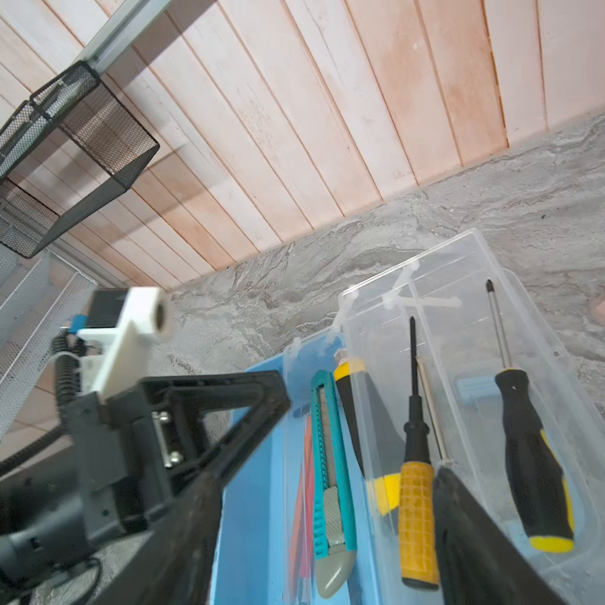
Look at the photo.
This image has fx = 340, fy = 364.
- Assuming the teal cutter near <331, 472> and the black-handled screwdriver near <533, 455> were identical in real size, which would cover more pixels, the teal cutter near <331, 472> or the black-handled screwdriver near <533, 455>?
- The black-handled screwdriver
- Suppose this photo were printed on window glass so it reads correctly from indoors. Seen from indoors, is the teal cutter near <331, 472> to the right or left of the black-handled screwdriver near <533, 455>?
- Left
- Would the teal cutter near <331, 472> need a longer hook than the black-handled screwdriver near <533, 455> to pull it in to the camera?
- Yes
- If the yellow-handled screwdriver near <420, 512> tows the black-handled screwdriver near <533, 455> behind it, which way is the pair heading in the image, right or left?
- Left
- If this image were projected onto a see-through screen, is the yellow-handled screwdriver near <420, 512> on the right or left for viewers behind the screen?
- Left
